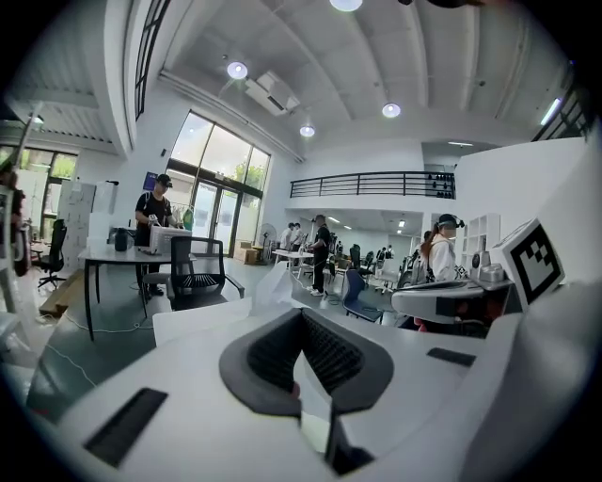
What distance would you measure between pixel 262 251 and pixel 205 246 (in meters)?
4.262

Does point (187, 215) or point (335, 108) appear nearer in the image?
point (187, 215)

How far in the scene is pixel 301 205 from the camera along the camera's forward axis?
636.8cm

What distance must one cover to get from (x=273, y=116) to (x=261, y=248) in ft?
18.459

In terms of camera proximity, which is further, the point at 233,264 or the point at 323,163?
the point at 323,163

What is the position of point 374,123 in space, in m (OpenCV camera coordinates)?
(3.078, -4.668, 4.541)

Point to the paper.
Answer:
[315,415]

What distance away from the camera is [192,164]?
3638 millimetres

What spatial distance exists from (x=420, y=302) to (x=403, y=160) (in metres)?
6.029

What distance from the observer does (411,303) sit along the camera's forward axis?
0.126 metres

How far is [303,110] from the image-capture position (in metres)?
4.643

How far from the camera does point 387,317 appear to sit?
215.5cm

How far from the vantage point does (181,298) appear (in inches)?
38.72

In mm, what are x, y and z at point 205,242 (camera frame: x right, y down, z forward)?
(-952, 46, 1303)

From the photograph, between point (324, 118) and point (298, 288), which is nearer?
point (298, 288)

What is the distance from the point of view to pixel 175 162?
3.193 m

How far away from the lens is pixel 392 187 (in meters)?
4.292

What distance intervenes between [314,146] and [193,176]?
17.937 feet
